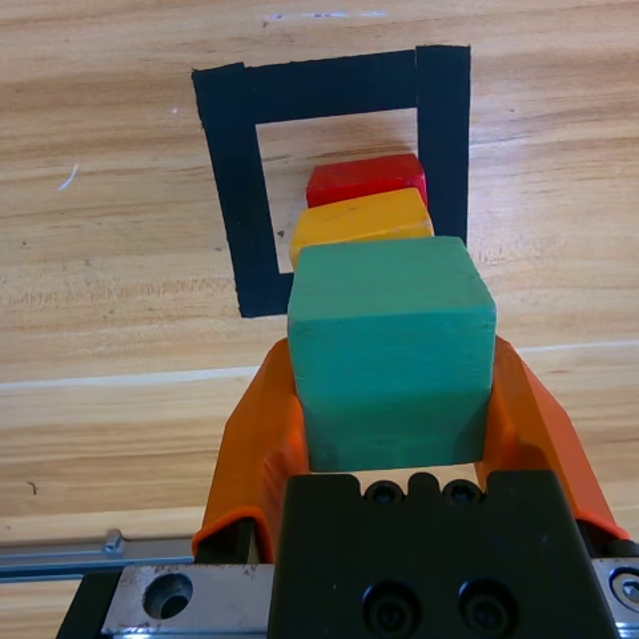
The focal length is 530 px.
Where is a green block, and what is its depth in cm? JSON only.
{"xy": [393, 316], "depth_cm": 9.8}
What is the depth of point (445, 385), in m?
0.107
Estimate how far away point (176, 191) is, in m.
0.214
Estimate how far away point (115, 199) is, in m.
0.216
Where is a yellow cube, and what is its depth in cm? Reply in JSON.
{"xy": [393, 213], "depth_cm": 15.2}
